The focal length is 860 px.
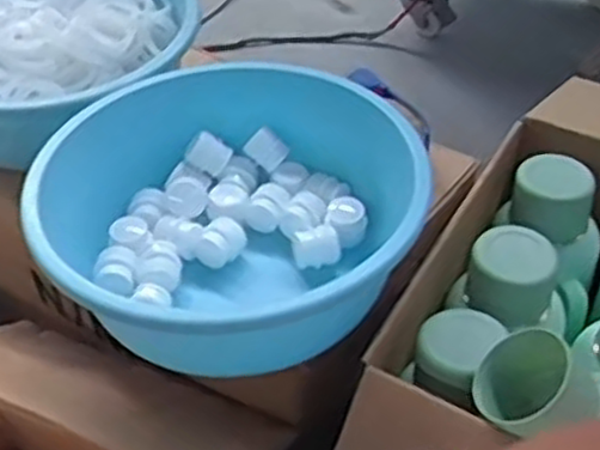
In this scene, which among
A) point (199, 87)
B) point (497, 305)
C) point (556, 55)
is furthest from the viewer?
point (556, 55)

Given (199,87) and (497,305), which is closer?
(497,305)

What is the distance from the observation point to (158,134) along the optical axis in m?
0.919

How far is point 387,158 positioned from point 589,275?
0.265m

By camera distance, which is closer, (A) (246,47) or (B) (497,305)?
(B) (497,305)

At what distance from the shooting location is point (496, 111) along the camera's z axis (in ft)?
5.248

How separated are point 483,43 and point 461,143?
0.224 metres

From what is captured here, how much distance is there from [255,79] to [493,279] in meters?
0.328

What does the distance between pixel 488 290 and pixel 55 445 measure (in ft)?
1.376

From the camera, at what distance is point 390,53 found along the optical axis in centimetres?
167.2

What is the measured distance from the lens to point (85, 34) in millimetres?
993

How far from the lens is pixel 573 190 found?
3.010 feet

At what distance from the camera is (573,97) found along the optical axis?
3.434 feet

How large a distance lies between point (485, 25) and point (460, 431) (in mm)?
1191

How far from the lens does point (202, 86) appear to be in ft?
3.018

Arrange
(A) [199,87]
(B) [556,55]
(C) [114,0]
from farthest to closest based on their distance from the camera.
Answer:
(B) [556,55]
(C) [114,0]
(A) [199,87]

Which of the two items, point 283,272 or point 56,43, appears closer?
point 283,272

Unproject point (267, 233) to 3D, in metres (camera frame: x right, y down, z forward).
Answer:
(-0.034, 0.009, 0.907)

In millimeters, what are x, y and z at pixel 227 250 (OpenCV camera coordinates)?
(-72, 25, 864)

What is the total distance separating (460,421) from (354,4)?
1237 mm

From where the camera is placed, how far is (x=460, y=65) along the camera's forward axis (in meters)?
1.655

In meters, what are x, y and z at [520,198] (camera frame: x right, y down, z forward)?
(0.242, -0.029, 0.931)

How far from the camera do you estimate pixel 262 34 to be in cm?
178.5
